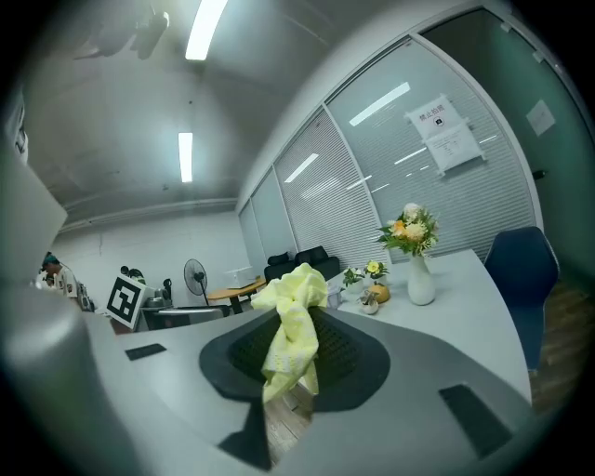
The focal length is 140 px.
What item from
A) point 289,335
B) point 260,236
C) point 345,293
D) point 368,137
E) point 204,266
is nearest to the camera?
point 289,335

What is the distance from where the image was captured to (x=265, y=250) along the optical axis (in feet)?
9.03

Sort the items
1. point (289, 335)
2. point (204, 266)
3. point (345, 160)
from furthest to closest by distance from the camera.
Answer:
point (204, 266)
point (345, 160)
point (289, 335)

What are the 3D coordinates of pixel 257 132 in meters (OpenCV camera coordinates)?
(-0.680, -1.842, 2.080)

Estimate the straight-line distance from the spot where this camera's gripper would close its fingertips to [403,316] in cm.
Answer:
50.6

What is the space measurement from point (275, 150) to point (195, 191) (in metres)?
2.31

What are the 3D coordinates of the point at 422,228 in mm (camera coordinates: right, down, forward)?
(390, -28, 346)

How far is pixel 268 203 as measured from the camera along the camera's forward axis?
93.36 inches

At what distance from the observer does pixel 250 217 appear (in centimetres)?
315.2

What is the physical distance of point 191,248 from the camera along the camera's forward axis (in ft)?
10.08

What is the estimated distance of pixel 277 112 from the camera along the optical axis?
5.863 ft

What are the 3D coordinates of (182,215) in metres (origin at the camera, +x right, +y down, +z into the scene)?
(-2.992, -0.588, 3.104)

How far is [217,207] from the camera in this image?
12.036ft

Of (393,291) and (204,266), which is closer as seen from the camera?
(393,291)

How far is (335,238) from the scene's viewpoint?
1387 millimetres

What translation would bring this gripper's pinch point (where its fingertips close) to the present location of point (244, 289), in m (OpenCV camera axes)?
(-0.703, 0.663, 1.689)

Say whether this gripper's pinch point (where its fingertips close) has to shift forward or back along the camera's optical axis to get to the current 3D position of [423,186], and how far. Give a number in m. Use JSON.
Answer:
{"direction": "forward", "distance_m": 0.607}

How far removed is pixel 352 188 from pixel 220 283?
3590mm

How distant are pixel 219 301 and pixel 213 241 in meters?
1.57

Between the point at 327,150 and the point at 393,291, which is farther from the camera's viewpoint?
the point at 327,150

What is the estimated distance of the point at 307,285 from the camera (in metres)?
0.11

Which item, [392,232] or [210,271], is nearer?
[392,232]

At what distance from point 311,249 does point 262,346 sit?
143.1cm

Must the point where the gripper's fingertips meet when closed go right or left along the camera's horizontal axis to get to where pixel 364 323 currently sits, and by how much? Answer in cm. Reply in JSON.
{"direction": "right", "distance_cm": 4.7}

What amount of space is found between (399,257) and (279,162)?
193.1 cm

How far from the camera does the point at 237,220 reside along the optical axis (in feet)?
12.84

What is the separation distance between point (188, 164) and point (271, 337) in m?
2.93
